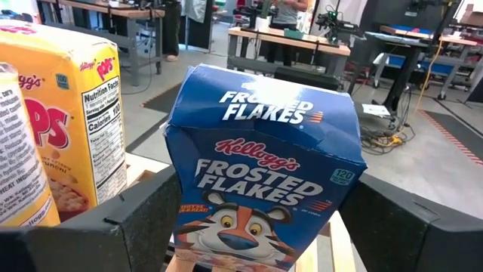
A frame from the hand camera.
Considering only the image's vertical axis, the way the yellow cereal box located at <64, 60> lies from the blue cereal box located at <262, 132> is up.
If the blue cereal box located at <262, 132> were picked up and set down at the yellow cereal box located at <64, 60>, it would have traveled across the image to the left.
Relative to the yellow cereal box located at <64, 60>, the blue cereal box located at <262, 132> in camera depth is closer.
